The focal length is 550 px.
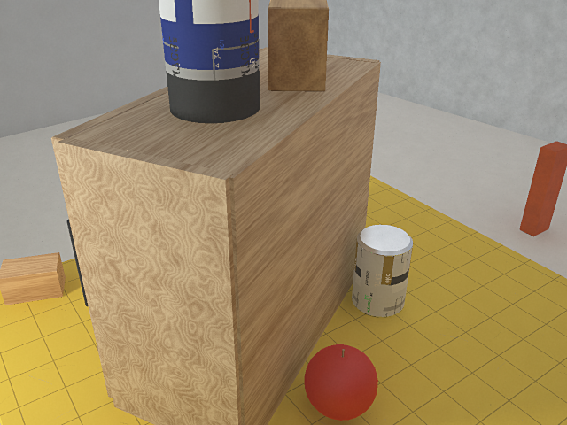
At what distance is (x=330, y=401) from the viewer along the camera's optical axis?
22.30 inches

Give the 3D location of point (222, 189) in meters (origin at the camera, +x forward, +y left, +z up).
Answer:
(0.402, 0.045, 0.017)

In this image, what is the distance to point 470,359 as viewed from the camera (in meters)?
0.68

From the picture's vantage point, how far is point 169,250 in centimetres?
45.7

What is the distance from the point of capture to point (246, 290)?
1.531 ft

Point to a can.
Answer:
[381, 270]

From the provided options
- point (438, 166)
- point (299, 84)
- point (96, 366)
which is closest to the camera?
point (299, 84)

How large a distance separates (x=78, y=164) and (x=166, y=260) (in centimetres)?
11.0

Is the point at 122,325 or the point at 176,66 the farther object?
the point at 122,325

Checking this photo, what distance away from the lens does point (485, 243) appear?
915 mm

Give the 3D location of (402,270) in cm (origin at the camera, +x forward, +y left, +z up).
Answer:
(71.5, -15.6, -7.6)

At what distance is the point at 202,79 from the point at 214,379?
10.85 inches

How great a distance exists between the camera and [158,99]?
558 millimetres

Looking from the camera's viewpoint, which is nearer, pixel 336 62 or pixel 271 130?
pixel 271 130

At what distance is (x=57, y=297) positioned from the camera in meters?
0.79

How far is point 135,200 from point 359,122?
320mm

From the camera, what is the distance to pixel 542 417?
1.991 feet

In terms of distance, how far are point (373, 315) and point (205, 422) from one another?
29.0 centimetres

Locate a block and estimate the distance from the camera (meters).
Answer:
[32,278], 0.760 meters
